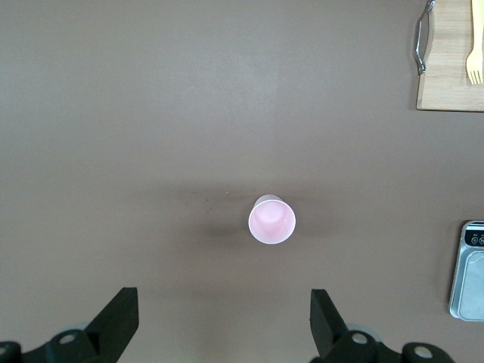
What's the straight-line gap from fingertip to the pink cup?
(A) 0.40m
(B) 0.74m
(A) 0.40m
